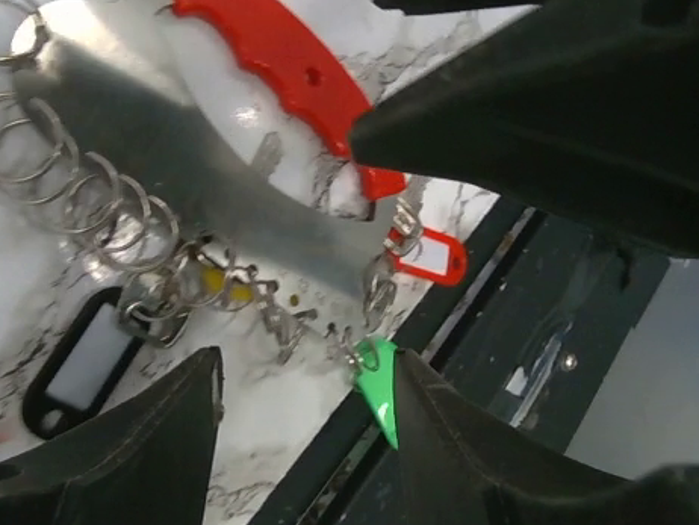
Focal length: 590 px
The distance from the surface at (460, 345) to the surface at (469, 236) is 5.3 centimeters.
Of the surface at (460, 345) and the surface at (371, 398), the one in front from the camera's view is the surface at (371, 398).
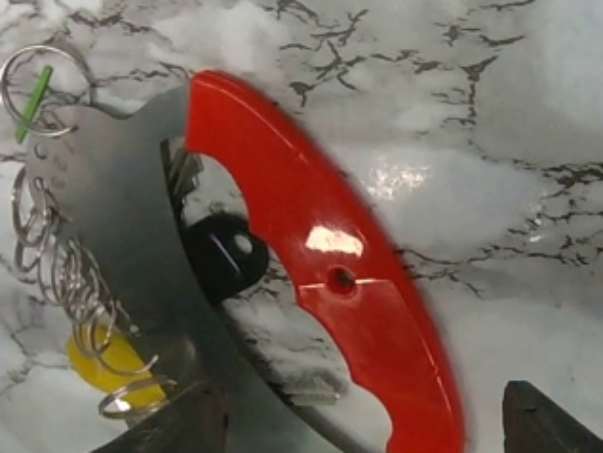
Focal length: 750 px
The distance from the surface at (411, 413) to the surface at (453, 6) is 9.9 centimeters.
Of the surface at (453, 6) and the surface at (371, 265), the one in front from the camera's view is the surface at (453, 6).
